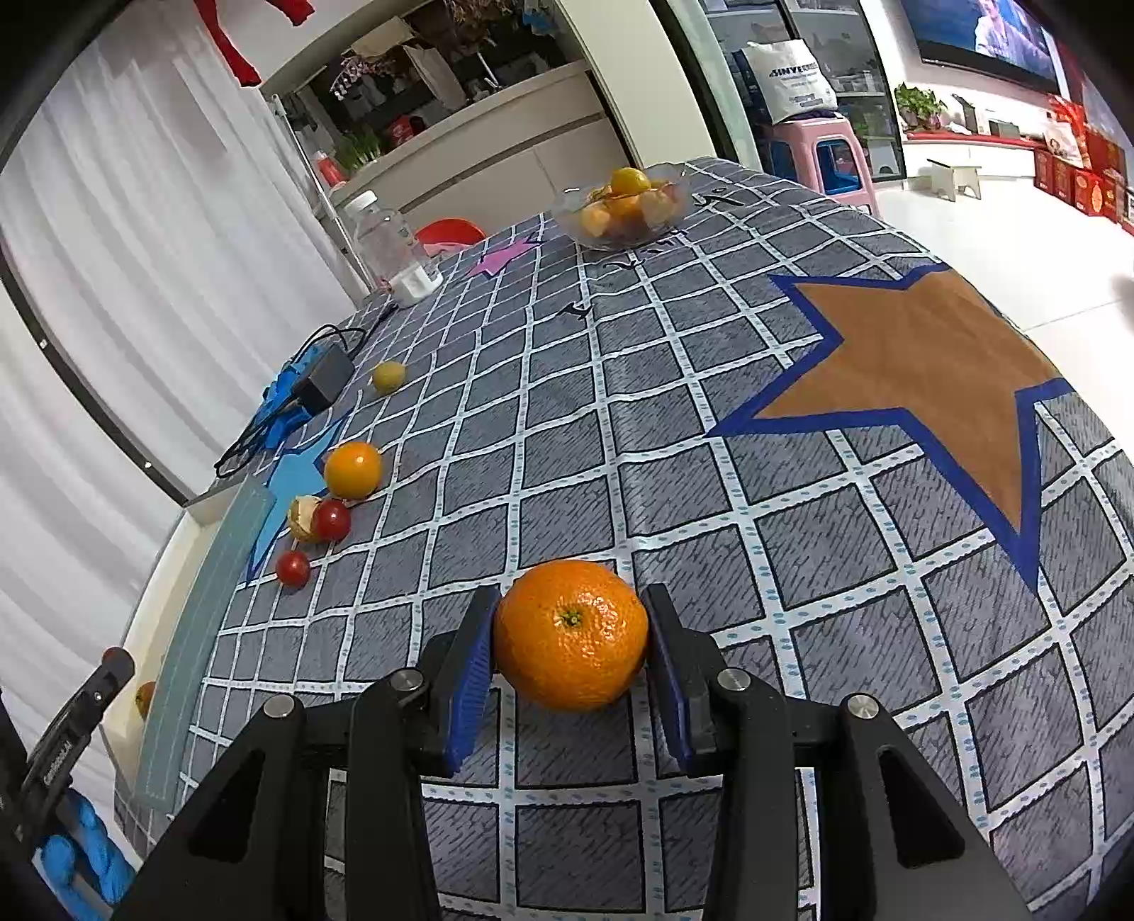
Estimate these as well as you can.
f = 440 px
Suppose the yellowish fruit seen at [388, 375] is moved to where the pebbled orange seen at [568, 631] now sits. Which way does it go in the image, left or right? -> Right.
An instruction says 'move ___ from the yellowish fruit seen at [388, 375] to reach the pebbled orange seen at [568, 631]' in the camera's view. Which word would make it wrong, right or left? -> Left.
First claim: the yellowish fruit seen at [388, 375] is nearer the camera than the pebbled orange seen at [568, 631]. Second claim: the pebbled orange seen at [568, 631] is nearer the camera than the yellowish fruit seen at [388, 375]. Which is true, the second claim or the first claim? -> The second claim.
